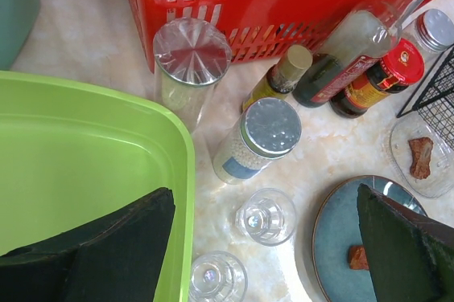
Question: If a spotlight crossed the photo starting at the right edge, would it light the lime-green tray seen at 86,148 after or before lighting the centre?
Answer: After

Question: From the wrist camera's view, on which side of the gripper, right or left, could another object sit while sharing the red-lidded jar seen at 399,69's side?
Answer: Right

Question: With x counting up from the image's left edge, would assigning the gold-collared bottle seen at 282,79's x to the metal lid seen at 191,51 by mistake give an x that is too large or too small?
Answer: Too large

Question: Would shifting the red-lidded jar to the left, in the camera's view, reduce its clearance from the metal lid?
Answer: Yes

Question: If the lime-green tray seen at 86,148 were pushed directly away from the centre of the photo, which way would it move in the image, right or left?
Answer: Left

